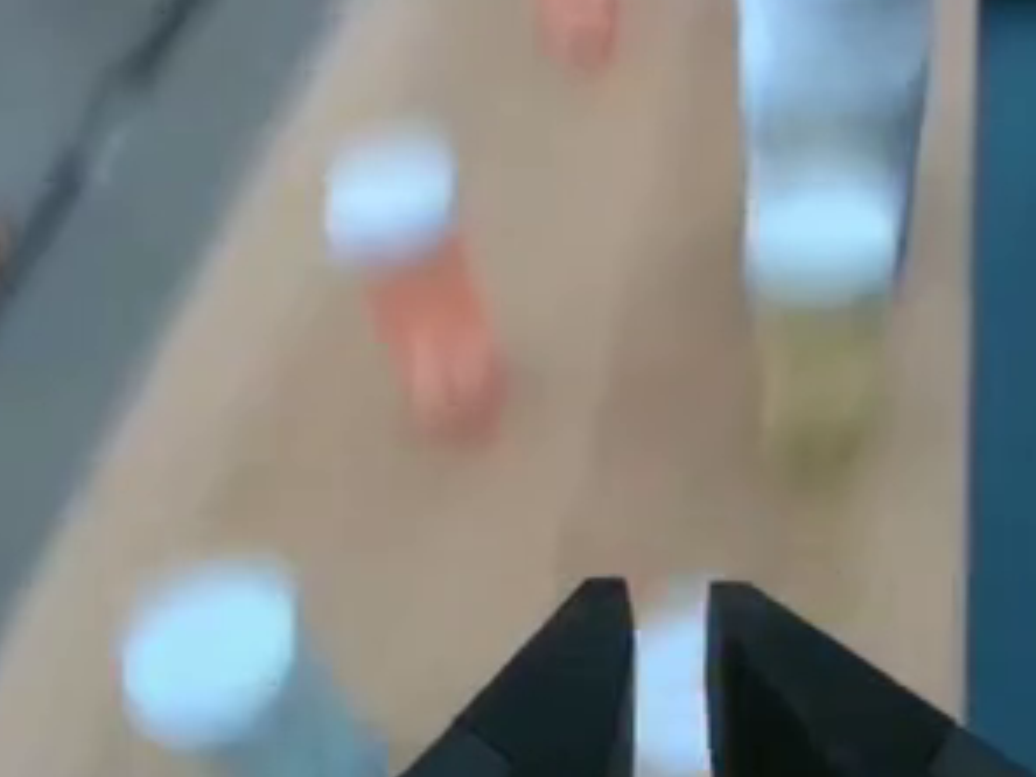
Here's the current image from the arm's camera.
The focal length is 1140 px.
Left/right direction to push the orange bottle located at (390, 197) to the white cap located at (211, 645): left.
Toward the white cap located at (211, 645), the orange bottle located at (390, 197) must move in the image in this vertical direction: down.
